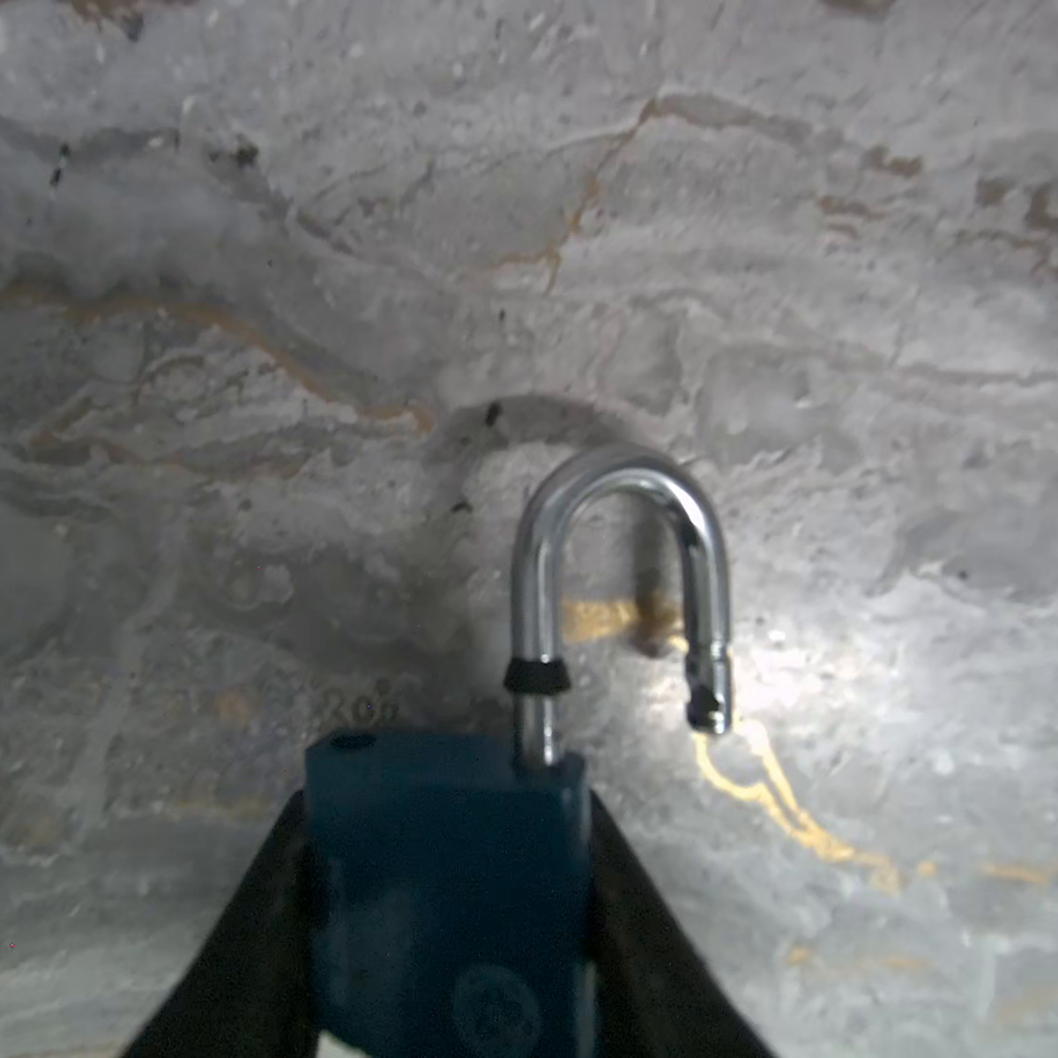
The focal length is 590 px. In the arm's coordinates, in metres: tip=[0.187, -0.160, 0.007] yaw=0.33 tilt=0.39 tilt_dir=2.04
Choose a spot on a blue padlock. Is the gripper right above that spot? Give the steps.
Blue padlock: pixel (445, 821)
Where the gripper would land: (447, 837)
Error right in the picture ~ 0.001 m
Error up in the picture ~ 0.015 m
Picture right, in the arm's axes = (cos(yaw), sin(yaw)) = (cos(0.33), sin(0.33)) = (0.946, 0.324)
Picture up, in the arm's axes = (-sin(yaw), cos(yaw)) = (-0.324, 0.946)
Move = error right * picture right + error up * picture up = 0.001 * (0.946, 0.324) + 0.015 * (-0.324, 0.946) = (-0.004, 0.015) m
Goal = tip + move = (0.187, -0.160) + (-0.004, 0.015) = (0.183, -0.145) m
Distance to move = sqrt((-0.004)**2 + 0.015**2) = 0.016 m
Lined up (within 0.02 m)? 0.016 < 0.02, so yes
